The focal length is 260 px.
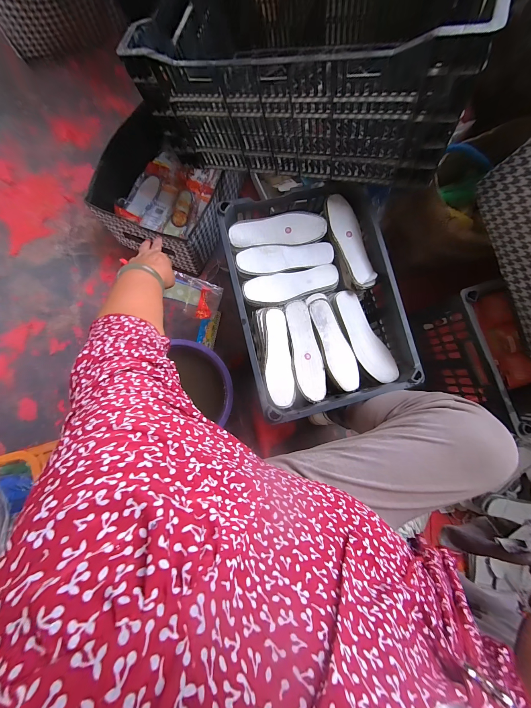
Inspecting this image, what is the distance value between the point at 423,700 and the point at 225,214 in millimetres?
660

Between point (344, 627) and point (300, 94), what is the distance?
2.181 feet

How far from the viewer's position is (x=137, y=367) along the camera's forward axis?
0.255 metres

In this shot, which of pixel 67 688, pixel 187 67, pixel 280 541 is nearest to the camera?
pixel 67 688

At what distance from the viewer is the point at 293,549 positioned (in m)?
0.186

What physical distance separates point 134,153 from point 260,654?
1006 mm

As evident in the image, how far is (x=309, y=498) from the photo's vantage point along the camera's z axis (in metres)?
0.241

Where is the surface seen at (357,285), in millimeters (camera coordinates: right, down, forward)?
(213, -158, 593)

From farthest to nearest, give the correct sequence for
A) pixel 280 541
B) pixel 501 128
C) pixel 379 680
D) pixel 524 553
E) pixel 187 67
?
pixel 501 128
pixel 187 67
pixel 524 553
pixel 280 541
pixel 379 680

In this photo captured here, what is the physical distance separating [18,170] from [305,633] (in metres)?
1.320

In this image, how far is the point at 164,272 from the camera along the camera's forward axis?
477 millimetres

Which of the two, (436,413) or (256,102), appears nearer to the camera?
(436,413)

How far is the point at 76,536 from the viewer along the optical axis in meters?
0.121

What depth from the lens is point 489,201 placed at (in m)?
0.542

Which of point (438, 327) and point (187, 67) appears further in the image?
point (438, 327)

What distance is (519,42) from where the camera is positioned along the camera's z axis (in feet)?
2.079

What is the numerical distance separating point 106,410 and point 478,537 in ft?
1.902

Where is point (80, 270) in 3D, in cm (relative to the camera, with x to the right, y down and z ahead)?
(-59.3, -26.7, 81.9)

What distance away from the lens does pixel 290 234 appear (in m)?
0.605

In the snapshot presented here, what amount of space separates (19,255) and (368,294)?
1.116 metres

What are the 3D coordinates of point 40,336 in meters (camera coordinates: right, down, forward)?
(-0.664, -0.050, 0.756)

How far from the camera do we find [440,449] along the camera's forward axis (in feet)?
1.132

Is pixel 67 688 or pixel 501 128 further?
pixel 501 128
